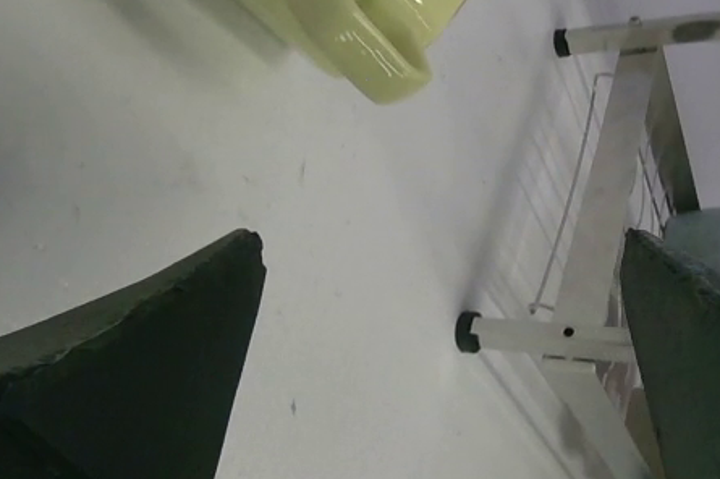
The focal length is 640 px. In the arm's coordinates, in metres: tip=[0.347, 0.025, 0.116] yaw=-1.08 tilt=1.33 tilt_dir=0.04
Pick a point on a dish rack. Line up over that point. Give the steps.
Dish rack: pixel (589, 308)
Spot straight below the gripper: (170, 250)
Gap right in the picture ~ 0.219 m
Gap up in the picture ~ -0.022 m
Picture right, in the arm's axes = (cos(yaw), sin(yaw)) = (cos(-1.08), sin(-1.08)) = (0.471, -0.882)
Picture up, in the arm's axes = (-sin(yaw), cos(yaw)) = (0.882, 0.471)
Move = gap right * picture right + gap up * picture up = 0.219 * (0.471, -0.882) + (-0.022) * (0.882, 0.471) = (0.084, -0.204) m
Target = tip + move = (0.347, 0.025) + (0.084, -0.204) = (0.431, -0.179) m
Distance to move = sqrt(0.084**2 + (-0.204)**2) = 0.221 m
Lined up before moving (within 0.02 m)? 0.221 >= 0.02, so no
